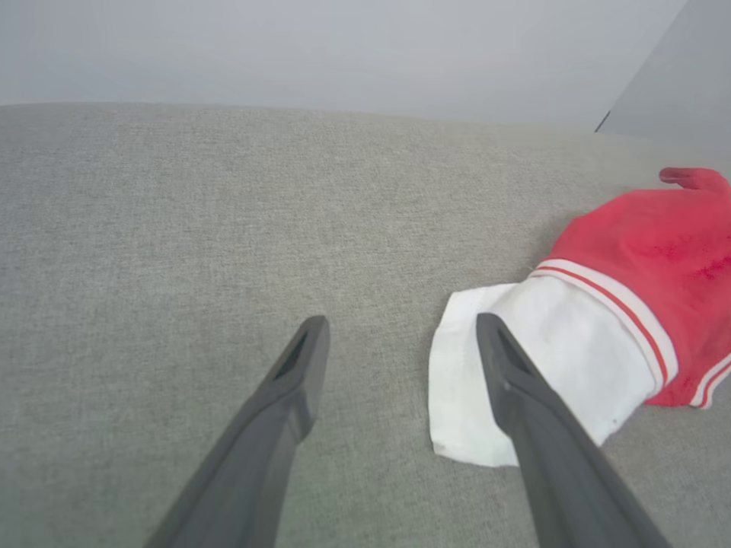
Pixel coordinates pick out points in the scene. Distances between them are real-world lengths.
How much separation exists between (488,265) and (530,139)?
20.3 cm

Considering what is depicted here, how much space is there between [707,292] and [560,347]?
103 mm

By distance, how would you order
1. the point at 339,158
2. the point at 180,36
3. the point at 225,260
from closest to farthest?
the point at 225,260 → the point at 339,158 → the point at 180,36

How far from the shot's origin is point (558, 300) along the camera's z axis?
0.196 m

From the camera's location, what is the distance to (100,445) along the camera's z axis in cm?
17.0

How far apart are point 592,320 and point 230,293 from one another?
194 mm

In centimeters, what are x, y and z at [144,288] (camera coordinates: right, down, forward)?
(-11.7, 0.7, 21.2)

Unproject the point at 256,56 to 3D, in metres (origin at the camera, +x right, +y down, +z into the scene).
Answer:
(-0.140, -0.278, 0.484)

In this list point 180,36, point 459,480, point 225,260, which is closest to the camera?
point 459,480

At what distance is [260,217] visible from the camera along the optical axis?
0.249 m

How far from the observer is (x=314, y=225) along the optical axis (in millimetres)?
250

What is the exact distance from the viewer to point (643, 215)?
0.728ft

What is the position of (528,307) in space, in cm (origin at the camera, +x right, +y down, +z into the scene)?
(8.9, 1.8, 19.7)

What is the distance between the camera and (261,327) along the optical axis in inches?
8.11

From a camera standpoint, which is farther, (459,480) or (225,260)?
(225,260)

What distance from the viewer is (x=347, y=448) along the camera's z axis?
18.0 cm

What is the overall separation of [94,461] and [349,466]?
107 millimetres

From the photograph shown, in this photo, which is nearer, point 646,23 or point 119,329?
point 119,329

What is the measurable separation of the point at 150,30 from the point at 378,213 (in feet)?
1.307

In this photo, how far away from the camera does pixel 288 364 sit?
0.090m

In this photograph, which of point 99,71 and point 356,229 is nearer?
point 356,229

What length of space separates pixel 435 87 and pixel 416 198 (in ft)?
1.182

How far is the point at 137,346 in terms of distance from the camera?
0.195 meters
